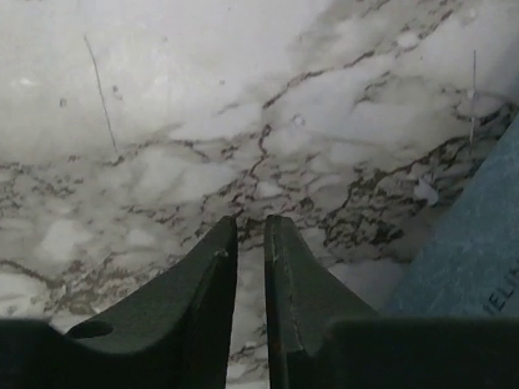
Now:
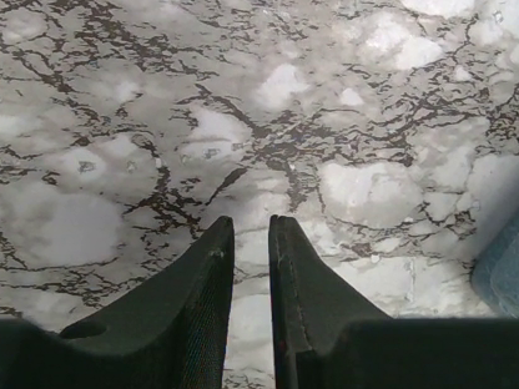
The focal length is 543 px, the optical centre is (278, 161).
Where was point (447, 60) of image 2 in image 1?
[244, 179]
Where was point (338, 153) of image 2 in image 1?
hidden
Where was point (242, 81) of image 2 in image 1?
[23, 243]
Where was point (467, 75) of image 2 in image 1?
[276, 189]
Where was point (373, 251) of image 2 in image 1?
hidden
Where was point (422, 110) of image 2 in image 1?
hidden
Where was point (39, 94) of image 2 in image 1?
out of view
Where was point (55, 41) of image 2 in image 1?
out of view
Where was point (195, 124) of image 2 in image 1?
out of view
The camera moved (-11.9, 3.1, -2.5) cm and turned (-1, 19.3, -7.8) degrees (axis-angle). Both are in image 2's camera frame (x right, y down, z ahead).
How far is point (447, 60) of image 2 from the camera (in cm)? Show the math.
Same point in image 1: (244, 179)
Lens distortion: small
Without the rotation = (244, 179) rotated by (1, -19.3, 7.8) degrees = (48, 152)
Disparity in x = 48 - 447 = -399 px
Pixels from centre = 48 - 278 = -230 px
Depth = (focal length · move right - pixels from centre · move ahead) / disparity = (543 · (-11.9) - (-230) · (-2.5)) / (-399) = (-6461.7 - 575) / (-399) = -7036.7 / (-399) = 17.6 cm
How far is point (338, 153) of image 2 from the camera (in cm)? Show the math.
Same point in image 1: hidden, so can't triangulate
Depth ≈ 17.0 cm
